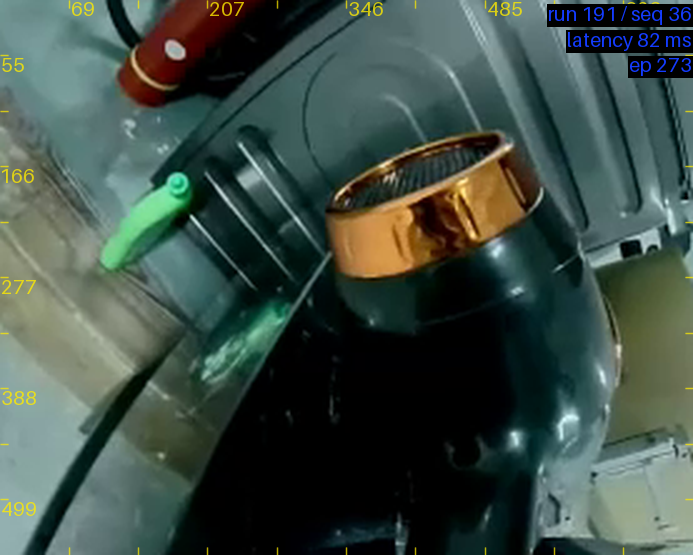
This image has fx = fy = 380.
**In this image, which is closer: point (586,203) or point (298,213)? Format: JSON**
{"value": "point (586,203)"}

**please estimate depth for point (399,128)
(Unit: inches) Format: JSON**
{"value_in": 22.3}

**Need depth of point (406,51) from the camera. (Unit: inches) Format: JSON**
{"value_in": 20.0}

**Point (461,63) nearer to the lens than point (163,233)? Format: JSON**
{"value": true}

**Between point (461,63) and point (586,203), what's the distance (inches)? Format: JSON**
{"value_in": 11.1}

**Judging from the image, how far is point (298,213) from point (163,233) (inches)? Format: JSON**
{"value_in": 11.1}

